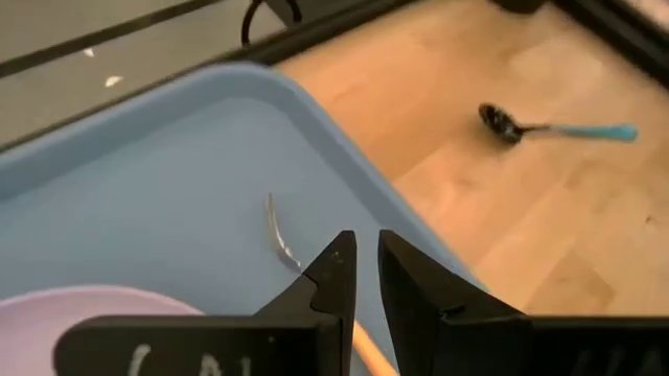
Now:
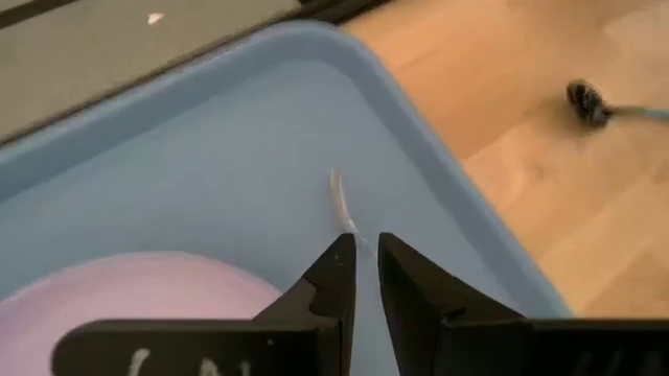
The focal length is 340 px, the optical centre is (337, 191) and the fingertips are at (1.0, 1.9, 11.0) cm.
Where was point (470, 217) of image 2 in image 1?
[403, 232]
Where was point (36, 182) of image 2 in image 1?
out of view
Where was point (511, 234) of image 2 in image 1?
[444, 244]
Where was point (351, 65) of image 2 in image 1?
[283, 100]
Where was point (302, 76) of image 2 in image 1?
[238, 112]
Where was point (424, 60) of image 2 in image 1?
[351, 93]
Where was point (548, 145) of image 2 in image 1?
[470, 162]
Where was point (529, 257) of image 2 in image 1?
[465, 265]
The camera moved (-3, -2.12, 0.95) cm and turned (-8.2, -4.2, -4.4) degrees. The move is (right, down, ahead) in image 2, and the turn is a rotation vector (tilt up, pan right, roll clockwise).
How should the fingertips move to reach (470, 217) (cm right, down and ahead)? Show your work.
Match in image 1: (403, 232)
Lens distortion: small
Corrected for the turn = (403, 232) rotated by (8.2, 4.2, 4.4) degrees = (427, 189)
Parallax in x = 427 - 470 = -43 px
Pixels from centre = 427 - 337 = 90 px
Depth = (focal length × move right - pixels from centre × move ahead) / parallax = (340 × (-3) - 90 × 0.95) / (-43) = (-1020 - 85.5) / (-43) = -1105.5 / (-43) = 25.7 cm
Right of the camera = (x - centre x) × depth / focal length = (470 - 337) × 25.7 / 340 = 10.1 cm
Down from the camera = (y - centre y) × depth / focal length = (217 - 191) × 25.7 / 340 = 2.0 cm
Offset = (right, down, depth) - fingertips = (10.1, 2.0, 25.7) - (1.0, 1.9, 11.0) = (9.1, 0.1, 14.7) cm
Between the fingers? no
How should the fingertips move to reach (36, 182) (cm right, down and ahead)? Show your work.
Match in image 1: out of view, so can't triangulate
Depth ≈ 22.5 cm
Right of the camera ≈ -20.3 cm
Down from the camera ≈ -0.6 cm
Offset = (right, down, depth) - fingertips = (-20.3, -0.6, 22.5) - (1.0, 1.9, 11.0) = (-21.3, -2.5, 11.5) cm
Between the fingers? no
